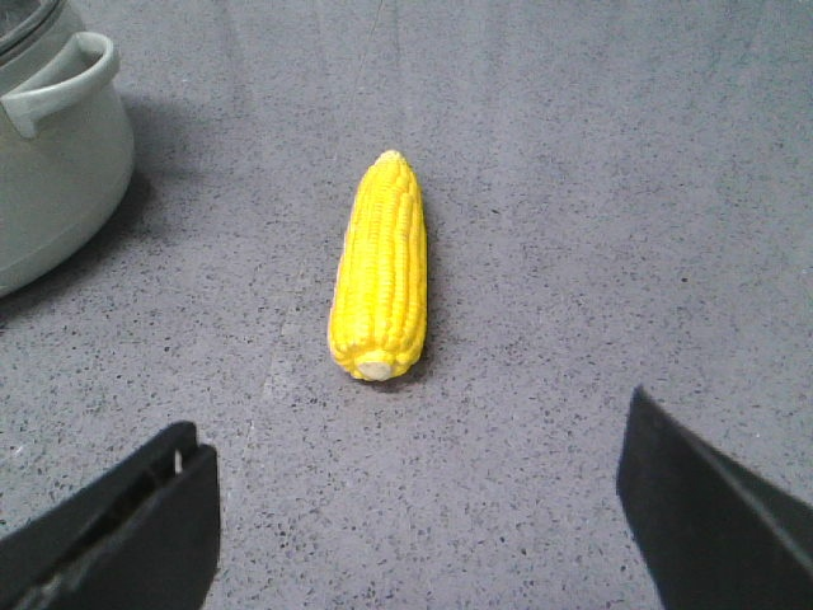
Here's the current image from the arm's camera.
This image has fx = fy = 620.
1. Side of the pot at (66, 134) with respect to the end effector: left or right? Use a full sentence.
Compared with the jaws, the pot is off to the left.
2. Would the tool's pointing direction hit within 0.027 meters of the corn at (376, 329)? Yes or no?
no
3. Along the gripper's forward direction, how far do the fingertips have left to the pot? Use a full sentence.
Along where the gripper points, the separation between its tips and the pot is 0.260 meters.
4. Robot, how far forward along the gripper's axis is the corn from your fingertips? Use a full sentence.
For the fingertips to be even with the corn, the arm must advance 0.185 meters.
